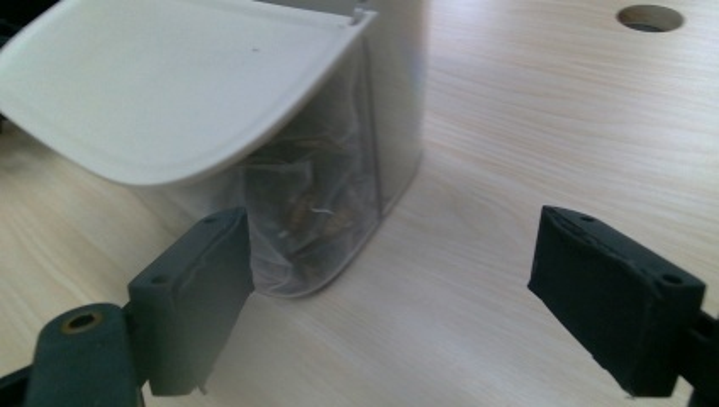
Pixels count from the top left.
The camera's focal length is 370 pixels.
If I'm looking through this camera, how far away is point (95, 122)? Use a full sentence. Measured from the camera, point (95, 122) is 12.4 centimetres away.
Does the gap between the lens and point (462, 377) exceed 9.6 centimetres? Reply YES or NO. YES
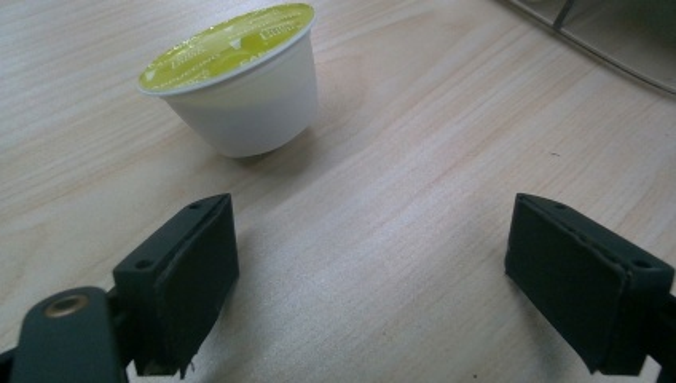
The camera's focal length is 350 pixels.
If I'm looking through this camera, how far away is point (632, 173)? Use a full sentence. Measured from the camera, point (632, 173) is 12.0 centimetres away.
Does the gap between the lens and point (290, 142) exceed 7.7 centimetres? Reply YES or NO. YES
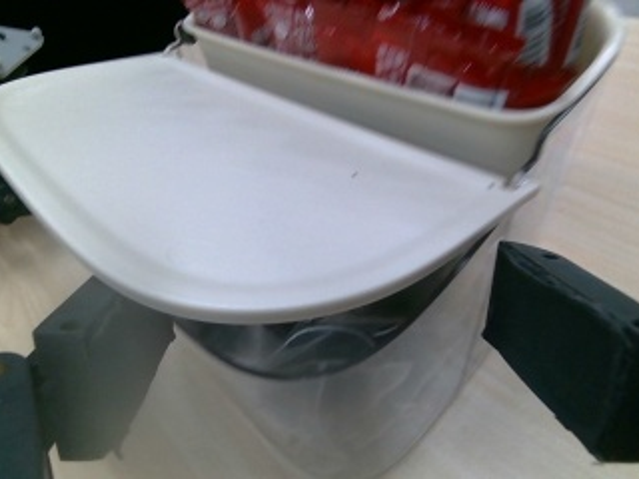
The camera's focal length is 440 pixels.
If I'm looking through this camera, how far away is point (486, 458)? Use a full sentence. Measured from the camera, point (486, 458) is 17.9 centimetres away.
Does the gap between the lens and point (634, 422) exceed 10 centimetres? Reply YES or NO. NO
